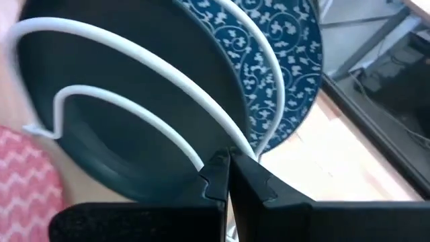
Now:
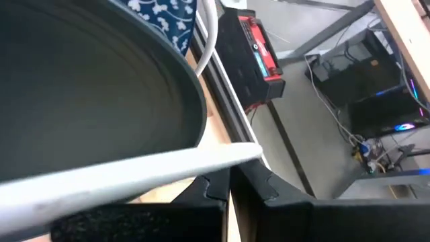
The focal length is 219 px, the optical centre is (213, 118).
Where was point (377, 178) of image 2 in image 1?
out of view
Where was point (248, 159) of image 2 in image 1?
moved
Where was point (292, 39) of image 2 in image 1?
[331, 60]
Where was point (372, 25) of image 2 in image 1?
[414, 27]
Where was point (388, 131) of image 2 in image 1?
out of view
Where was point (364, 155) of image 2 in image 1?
out of view
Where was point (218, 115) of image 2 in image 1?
[344, 116]
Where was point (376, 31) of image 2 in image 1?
[419, 32]
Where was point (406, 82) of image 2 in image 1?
out of view
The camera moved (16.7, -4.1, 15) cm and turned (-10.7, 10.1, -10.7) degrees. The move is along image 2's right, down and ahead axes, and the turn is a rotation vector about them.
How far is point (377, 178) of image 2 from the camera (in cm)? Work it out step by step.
In image 1: out of view, so can't triangulate
Depth by eye ≈ 168.5 cm
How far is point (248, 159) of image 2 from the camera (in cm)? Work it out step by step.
In image 1: it moved, so can't triangulate
Depth by eye ≈ 8.5 cm
